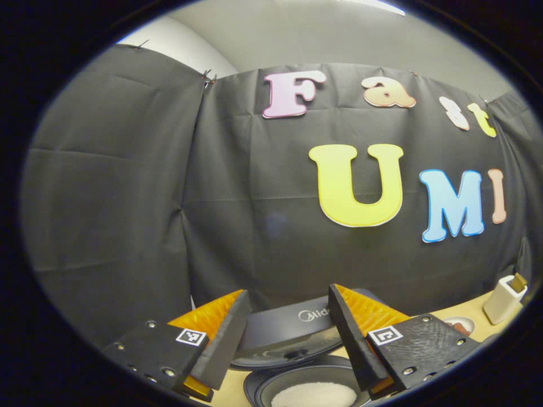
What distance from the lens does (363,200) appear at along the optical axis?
0.543 meters

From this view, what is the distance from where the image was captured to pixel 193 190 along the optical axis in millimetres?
702

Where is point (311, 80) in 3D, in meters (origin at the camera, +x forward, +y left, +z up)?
(0.665, -0.173, 0.676)

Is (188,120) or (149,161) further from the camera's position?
(188,120)

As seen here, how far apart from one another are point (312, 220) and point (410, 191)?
1.261 ft

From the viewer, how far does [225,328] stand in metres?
0.085

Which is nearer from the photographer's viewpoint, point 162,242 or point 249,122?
point 162,242

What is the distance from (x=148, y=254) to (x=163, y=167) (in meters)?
0.381

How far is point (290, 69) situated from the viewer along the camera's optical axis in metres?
0.708

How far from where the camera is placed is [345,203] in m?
0.552

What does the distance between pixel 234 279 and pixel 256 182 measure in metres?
0.437

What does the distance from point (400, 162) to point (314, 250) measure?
0.481m

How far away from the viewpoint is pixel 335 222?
1.839 feet

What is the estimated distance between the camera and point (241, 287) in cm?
64.0

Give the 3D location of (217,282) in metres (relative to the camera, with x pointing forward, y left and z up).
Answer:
(0.656, 0.229, -0.368)

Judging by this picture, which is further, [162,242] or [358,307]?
[162,242]

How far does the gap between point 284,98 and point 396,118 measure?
49.8 cm

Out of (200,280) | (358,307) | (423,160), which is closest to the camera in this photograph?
(358,307)

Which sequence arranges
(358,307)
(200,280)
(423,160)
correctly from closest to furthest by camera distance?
(358,307), (423,160), (200,280)

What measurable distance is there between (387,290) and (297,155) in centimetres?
67.1

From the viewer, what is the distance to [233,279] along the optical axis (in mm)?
647

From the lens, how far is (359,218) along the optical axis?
20.97 inches

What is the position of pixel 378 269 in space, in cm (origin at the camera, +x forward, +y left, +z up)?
(51.5, -36.9, -26.8)
